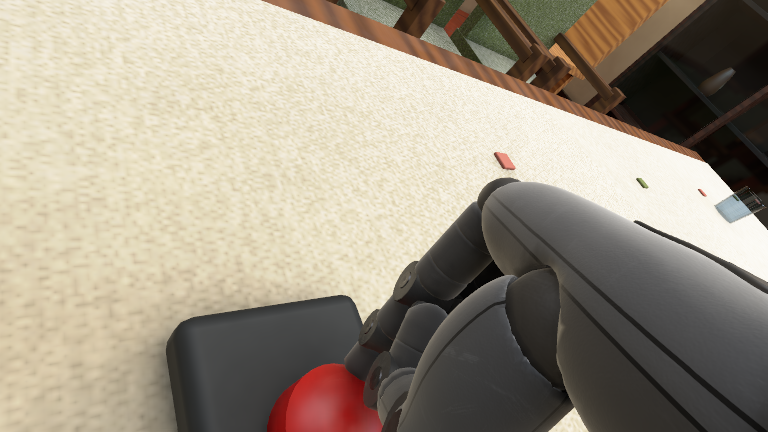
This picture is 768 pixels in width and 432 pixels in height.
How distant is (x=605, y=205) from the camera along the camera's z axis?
2.010 ft

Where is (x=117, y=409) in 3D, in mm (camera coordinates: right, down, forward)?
(-100, 72, 156)

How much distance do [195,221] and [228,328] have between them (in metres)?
0.073

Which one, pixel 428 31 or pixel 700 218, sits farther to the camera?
pixel 428 31

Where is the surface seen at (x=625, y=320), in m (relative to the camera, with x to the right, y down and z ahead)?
(0.037, 0.016, 0.063)

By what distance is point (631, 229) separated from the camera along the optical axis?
0.083 m

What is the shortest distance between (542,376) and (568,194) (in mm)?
49

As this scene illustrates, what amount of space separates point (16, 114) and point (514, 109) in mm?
584

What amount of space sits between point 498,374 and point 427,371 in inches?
0.72

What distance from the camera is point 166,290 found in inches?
7.50

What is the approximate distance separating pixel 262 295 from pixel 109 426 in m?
0.082

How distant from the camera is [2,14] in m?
0.226

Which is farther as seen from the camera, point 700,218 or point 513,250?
point 700,218

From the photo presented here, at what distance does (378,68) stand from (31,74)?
306 millimetres

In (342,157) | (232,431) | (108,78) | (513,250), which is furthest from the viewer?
(342,157)

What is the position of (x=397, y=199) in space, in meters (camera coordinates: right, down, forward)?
(0.011, -0.013, 0.331)

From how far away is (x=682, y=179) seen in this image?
1088 millimetres

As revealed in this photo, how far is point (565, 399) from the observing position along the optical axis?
80 millimetres

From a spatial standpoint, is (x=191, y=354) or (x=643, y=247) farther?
(x=191, y=354)

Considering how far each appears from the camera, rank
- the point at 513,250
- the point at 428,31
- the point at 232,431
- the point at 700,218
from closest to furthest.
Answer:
the point at 513,250 < the point at 232,431 < the point at 700,218 < the point at 428,31

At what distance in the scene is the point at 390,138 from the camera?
0.379m

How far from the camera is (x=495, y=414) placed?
8.2 centimetres

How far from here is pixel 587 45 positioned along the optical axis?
2569mm
